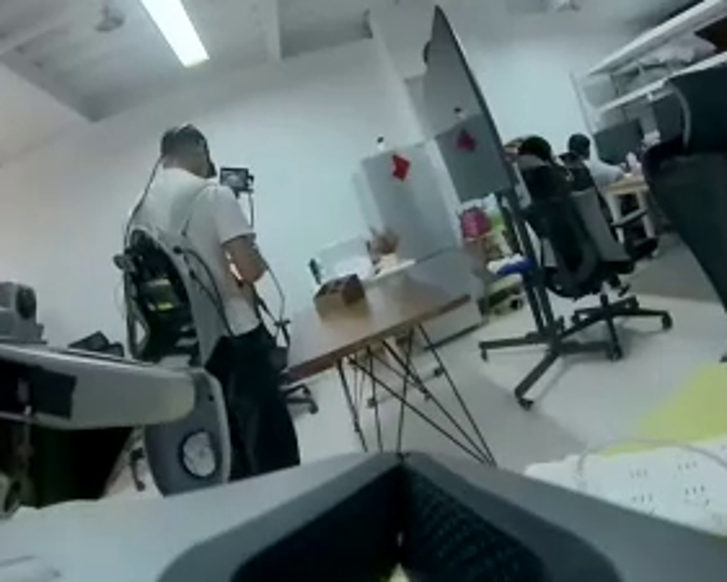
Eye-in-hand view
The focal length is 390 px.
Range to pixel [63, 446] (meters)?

0.18 meters

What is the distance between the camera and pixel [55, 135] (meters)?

2.77 meters

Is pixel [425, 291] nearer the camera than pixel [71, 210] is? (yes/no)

yes

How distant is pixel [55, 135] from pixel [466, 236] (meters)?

3.55 meters

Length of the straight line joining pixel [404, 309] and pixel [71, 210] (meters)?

3.07 meters

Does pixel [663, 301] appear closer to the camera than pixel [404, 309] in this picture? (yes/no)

no

